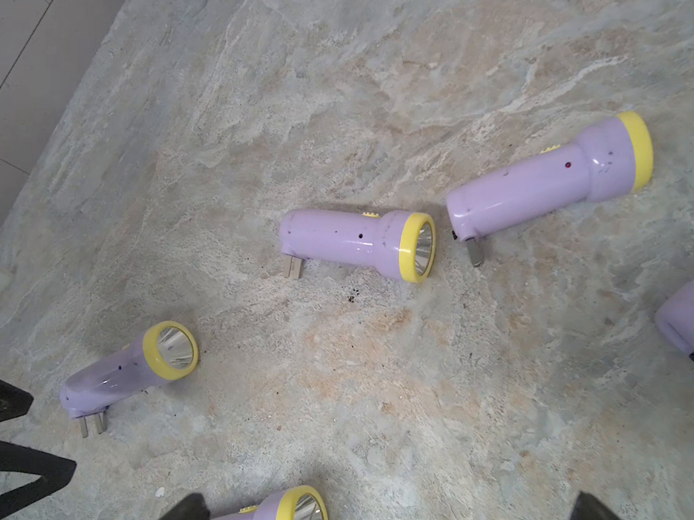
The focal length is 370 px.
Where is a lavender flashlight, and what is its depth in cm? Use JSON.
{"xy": [156, 360], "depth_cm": 30.4}
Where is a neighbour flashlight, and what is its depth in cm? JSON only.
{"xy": [391, 241], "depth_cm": 25.1}
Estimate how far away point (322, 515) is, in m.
0.253
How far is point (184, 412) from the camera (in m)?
0.323
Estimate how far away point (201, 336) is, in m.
0.338
